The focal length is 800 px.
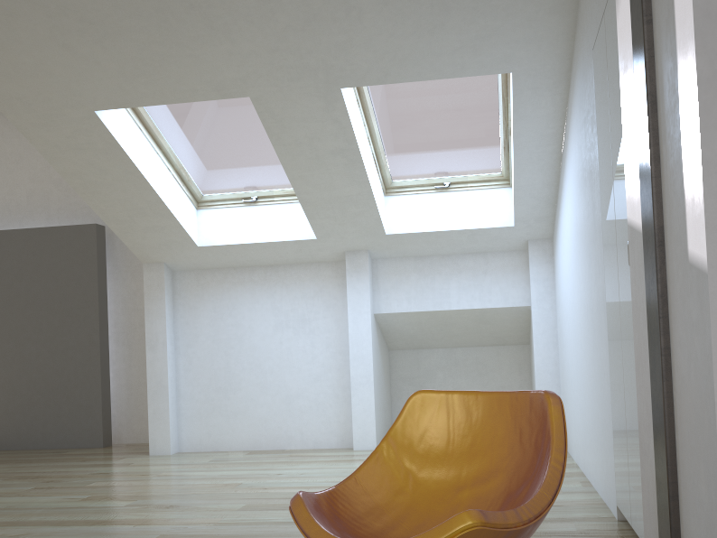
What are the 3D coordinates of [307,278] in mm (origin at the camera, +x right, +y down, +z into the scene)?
(-454, 88, 7180)

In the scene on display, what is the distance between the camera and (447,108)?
5823mm

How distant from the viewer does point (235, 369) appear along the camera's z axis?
23.7ft

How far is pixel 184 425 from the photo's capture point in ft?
23.8

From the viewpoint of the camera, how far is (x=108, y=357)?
8.21 meters

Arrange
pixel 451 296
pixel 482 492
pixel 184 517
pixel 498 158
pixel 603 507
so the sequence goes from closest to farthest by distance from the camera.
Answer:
pixel 482 492 < pixel 603 507 < pixel 184 517 < pixel 498 158 < pixel 451 296

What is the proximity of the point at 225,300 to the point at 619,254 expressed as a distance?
15.2ft

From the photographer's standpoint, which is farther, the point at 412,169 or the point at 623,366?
the point at 412,169

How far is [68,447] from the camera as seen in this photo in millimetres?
8009

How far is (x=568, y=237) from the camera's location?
5.40 meters

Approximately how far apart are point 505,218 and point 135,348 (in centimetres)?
412

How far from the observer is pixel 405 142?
20.3 feet

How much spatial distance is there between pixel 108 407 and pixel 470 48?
5376 millimetres

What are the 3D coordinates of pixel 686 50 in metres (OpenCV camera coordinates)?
(0.57, -0.38, 1.40)

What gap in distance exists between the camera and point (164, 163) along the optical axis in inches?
252

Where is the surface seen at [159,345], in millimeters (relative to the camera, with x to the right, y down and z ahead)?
(-1778, 686, 7197)

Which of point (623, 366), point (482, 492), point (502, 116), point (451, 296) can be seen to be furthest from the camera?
point (451, 296)

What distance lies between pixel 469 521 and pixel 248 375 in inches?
221

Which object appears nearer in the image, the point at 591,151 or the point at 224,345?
the point at 591,151

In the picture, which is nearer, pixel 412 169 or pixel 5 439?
pixel 412 169

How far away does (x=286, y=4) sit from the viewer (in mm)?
4477

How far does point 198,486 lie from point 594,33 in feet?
12.0

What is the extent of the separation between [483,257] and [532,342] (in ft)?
2.78
